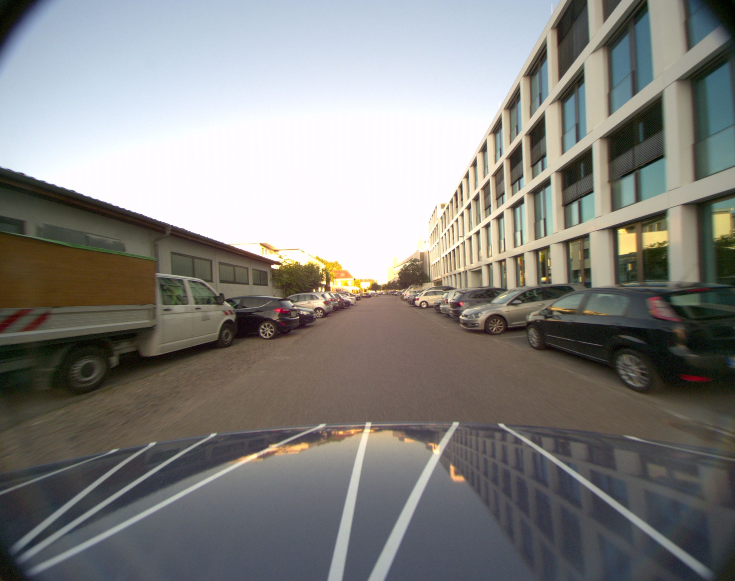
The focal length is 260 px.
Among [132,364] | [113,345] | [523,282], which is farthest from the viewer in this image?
[523,282]

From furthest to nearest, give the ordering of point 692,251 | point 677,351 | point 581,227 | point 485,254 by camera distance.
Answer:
point 485,254 → point 581,227 → point 692,251 → point 677,351

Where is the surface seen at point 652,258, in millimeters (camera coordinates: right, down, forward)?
(27801, -3384, 25292)

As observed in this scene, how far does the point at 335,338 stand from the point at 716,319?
26.9 feet

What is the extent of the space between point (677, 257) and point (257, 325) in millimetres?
12308

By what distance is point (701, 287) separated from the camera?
693 centimetres

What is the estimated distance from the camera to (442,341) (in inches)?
325

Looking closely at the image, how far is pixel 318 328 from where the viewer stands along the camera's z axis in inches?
455

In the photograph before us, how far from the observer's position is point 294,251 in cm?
5242

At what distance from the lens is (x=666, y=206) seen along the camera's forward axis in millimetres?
7398

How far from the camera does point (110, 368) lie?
13.9ft

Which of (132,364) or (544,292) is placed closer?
(132,364)

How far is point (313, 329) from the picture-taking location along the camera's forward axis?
11.7m

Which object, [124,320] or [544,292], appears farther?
[544,292]

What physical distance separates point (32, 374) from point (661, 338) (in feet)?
26.5

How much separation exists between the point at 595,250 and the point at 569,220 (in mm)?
2987

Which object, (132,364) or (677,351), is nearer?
(677,351)

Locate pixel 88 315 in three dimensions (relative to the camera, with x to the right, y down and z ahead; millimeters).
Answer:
(-4107, 329, 3778)

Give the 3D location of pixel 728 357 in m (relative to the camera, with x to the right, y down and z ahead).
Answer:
(4.24, 0.75, 3.04)

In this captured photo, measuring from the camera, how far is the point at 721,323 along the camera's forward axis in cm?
324

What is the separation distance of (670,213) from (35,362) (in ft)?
45.6

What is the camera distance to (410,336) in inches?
358

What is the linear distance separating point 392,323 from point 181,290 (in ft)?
30.0
